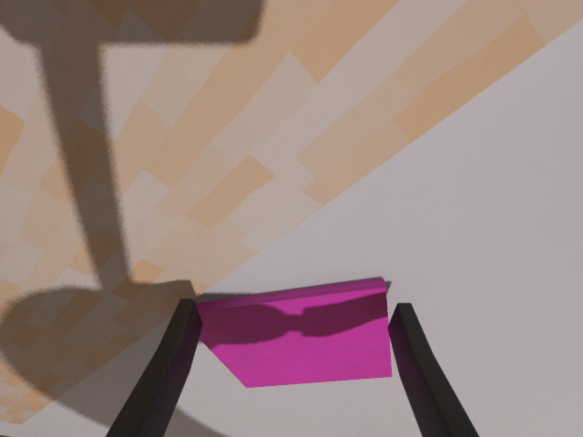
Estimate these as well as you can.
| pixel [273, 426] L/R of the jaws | left |
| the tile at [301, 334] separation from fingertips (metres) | 0.03 |
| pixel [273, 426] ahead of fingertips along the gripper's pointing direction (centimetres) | 2 |
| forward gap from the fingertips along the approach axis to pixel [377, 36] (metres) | 0.01 |
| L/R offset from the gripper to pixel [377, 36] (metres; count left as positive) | -0.02 |
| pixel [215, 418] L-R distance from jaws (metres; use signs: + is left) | 0.08 |
